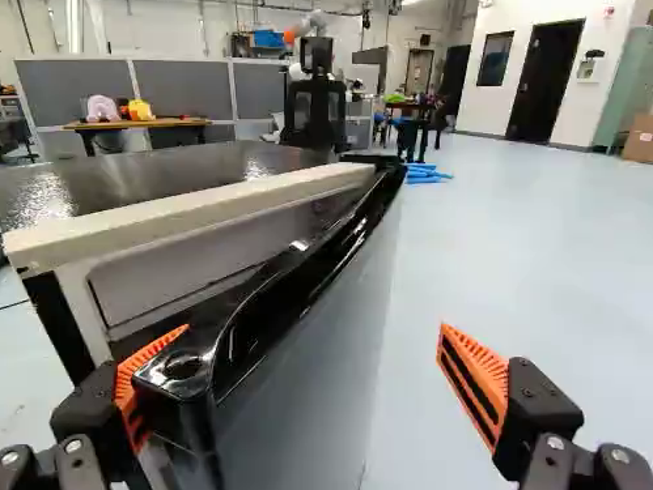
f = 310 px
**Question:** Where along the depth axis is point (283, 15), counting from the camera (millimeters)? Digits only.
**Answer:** 6867

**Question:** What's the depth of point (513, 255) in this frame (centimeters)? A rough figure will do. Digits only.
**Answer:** 205

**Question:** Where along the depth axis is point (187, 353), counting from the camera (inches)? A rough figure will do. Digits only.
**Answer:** 5

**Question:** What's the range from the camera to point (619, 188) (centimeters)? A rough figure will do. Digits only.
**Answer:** 363

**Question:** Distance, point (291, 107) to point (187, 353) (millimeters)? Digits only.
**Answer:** 2027

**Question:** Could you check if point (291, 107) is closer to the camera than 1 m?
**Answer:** No

